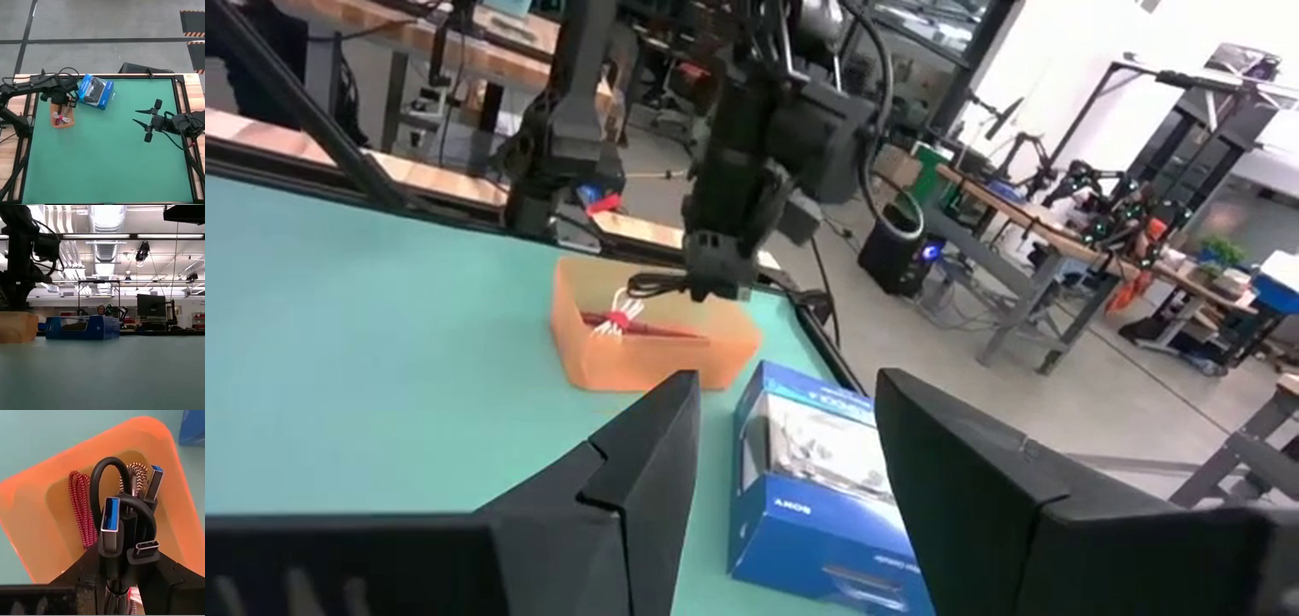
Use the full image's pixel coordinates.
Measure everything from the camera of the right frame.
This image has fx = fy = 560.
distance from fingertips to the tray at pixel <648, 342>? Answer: 14.5 inches
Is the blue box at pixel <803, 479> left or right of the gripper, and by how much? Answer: 1.1 inches right
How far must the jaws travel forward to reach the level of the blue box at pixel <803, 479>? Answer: 8.9 inches
